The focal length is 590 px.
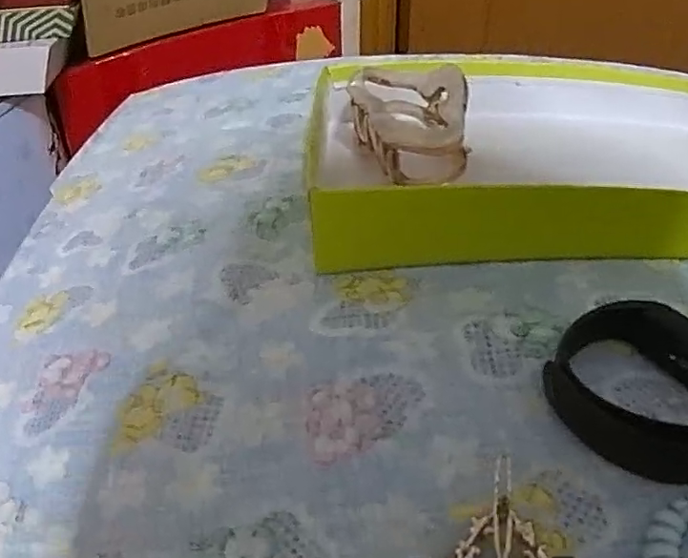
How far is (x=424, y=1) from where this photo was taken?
36.92 inches

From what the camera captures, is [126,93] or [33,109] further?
[126,93]

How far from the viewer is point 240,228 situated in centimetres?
24.4

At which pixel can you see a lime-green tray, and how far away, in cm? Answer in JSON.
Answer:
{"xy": [593, 238], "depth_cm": 20.4}

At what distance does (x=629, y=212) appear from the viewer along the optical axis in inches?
7.68

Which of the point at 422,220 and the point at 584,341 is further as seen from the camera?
the point at 422,220

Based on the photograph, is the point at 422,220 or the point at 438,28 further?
the point at 438,28

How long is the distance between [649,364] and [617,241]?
58mm

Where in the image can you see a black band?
(655, 405)

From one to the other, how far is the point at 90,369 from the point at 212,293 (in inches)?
2.03

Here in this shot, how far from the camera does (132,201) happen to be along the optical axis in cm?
28.0

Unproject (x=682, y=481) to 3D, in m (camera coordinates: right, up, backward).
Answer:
(0.087, -0.050, -0.126)

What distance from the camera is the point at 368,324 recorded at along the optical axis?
0.188 meters

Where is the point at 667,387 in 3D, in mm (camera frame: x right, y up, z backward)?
(97, -30, -155)

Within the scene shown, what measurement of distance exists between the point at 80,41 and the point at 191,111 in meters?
0.465

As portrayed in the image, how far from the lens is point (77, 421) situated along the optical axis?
0.169 m

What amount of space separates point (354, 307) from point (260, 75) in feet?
0.937

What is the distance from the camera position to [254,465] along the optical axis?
14.9 cm

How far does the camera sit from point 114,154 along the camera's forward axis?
338 millimetres
